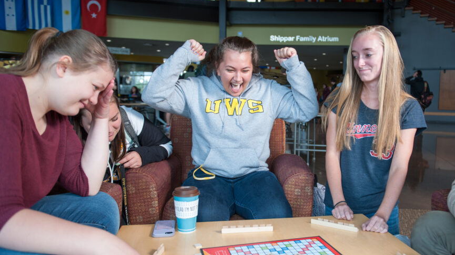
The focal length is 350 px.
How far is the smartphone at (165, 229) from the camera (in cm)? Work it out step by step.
Opposite edges: (152, 230), (175, 230)
Physical size across the line of sight ≈ 7.9 cm
Apparent size = 175 - 152 = 23 px
Depth = focal length · physical size / apparent size = 350 · 7.9 / 23 = 120.2 cm
